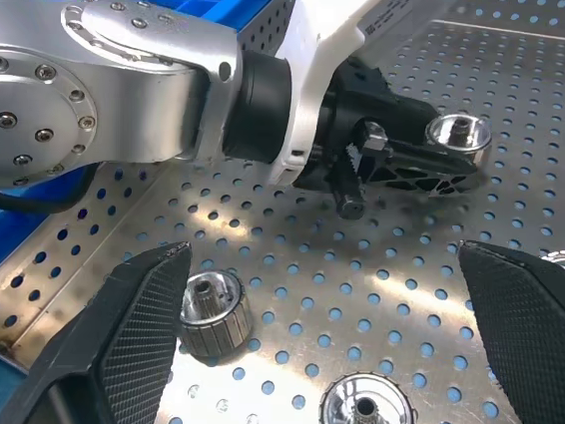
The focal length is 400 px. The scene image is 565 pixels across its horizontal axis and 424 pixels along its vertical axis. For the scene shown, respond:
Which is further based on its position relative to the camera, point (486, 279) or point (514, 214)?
point (514, 214)

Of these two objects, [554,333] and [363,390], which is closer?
[554,333]

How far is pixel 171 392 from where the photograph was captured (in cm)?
18.7

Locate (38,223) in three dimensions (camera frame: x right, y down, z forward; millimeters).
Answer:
(-129, 6, 207)

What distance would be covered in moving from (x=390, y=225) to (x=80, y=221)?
0.598 ft

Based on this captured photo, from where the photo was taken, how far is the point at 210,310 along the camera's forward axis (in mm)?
182

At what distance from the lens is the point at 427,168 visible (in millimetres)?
208

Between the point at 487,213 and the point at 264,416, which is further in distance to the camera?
the point at 487,213

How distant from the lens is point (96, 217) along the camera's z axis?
235 millimetres

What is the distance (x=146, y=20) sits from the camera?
0.486 feet

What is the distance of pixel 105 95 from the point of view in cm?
13.7

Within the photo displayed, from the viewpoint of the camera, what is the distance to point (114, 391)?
2.45 inches

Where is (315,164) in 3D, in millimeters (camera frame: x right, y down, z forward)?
(16, -23, 193)

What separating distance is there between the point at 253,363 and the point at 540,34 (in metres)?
0.388

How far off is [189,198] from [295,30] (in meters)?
0.135

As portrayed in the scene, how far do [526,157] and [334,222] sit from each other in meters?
0.146

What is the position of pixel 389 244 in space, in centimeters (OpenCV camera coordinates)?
(6.3, 1.9, 23.2)

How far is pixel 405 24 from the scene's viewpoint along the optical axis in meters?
0.153

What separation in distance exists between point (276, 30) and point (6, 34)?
296 mm

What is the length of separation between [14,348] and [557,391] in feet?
0.770

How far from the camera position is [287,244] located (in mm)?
236

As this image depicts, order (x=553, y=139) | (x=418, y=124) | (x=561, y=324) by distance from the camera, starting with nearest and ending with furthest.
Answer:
(x=561, y=324), (x=418, y=124), (x=553, y=139)

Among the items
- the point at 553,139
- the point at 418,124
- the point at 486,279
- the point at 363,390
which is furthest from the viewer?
the point at 553,139
